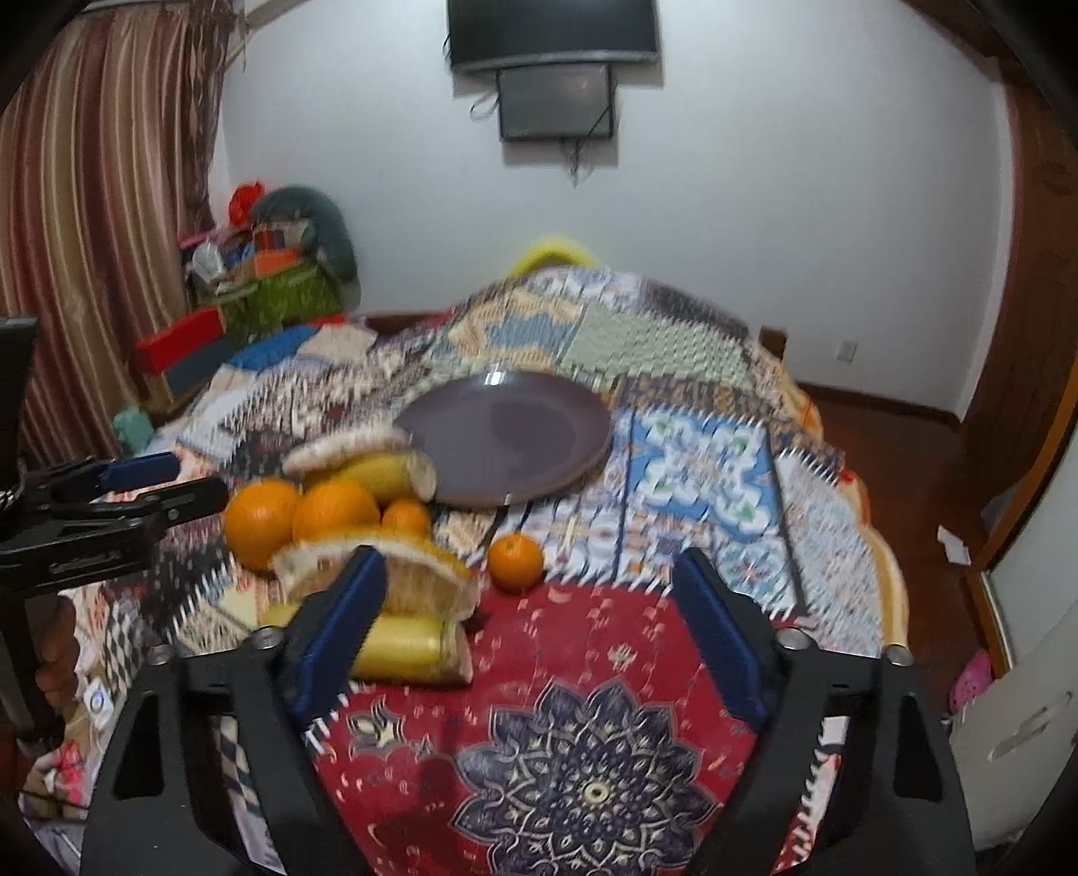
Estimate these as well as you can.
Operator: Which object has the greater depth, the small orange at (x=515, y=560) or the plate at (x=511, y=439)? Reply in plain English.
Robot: When the small orange at (x=515, y=560) and the plate at (x=511, y=439) are compared by camera distance, the farther is the plate.
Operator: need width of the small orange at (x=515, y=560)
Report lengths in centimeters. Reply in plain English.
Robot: For the small orange at (x=515, y=560), the width is 3.4 centimeters.
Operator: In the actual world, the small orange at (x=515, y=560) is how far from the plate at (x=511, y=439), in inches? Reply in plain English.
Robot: The vector from the small orange at (x=515, y=560) to the plate at (x=511, y=439) has a length of 5.7 inches.
